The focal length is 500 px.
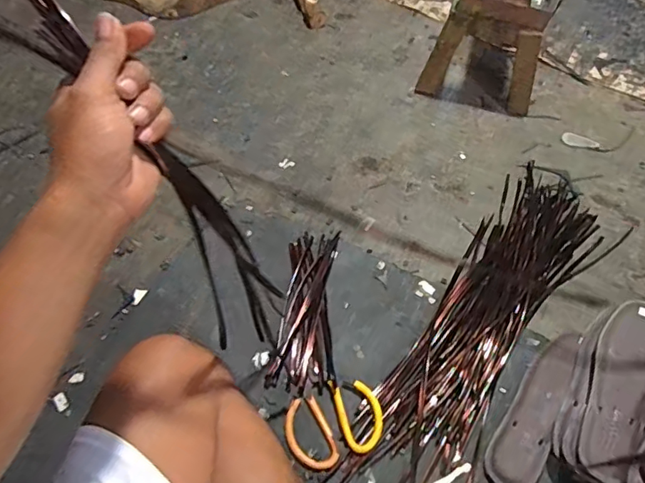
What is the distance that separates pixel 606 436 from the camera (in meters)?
0.600

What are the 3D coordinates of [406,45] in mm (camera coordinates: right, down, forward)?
(209, -483, 1174)

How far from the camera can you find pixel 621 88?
107.0 cm

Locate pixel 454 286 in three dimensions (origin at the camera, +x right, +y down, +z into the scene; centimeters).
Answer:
(21.5, 7.0, 79.8)

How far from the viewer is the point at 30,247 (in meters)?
0.323

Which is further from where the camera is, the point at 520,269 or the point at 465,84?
the point at 465,84

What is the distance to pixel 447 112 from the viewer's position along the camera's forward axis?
1046mm

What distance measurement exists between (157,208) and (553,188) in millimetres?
728

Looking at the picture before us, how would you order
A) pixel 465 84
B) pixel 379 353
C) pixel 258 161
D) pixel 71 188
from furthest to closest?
pixel 465 84 > pixel 258 161 > pixel 379 353 > pixel 71 188

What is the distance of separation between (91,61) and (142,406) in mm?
343

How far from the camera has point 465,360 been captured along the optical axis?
713mm

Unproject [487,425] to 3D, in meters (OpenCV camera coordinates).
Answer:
(0.225, 0.247, 0.683)

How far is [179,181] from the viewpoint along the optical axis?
394 mm

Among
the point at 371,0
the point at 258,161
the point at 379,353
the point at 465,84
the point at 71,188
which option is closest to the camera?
the point at 71,188

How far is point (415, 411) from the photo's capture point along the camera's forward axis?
2.271 feet

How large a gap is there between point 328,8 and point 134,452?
1.101m

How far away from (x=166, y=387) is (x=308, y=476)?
23.7cm

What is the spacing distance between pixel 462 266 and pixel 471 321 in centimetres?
11.4

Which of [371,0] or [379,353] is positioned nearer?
[379,353]

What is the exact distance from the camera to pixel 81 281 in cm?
34.0

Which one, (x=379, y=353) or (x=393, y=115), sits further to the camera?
(x=393, y=115)

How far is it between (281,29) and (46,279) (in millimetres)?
1018

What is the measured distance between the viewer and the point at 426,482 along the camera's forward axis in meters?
0.655
